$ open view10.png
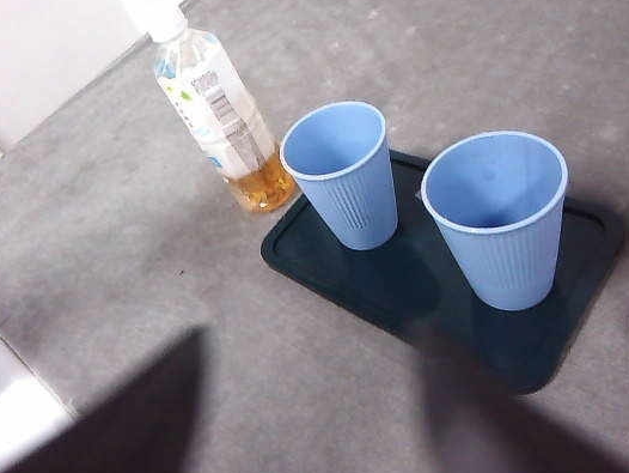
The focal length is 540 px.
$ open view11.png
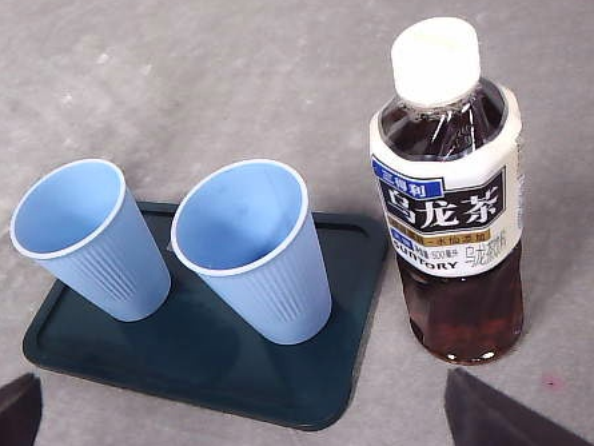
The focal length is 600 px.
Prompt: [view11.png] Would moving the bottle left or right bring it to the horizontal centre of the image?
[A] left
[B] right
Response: A

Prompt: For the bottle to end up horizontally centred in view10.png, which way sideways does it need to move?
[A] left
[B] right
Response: B

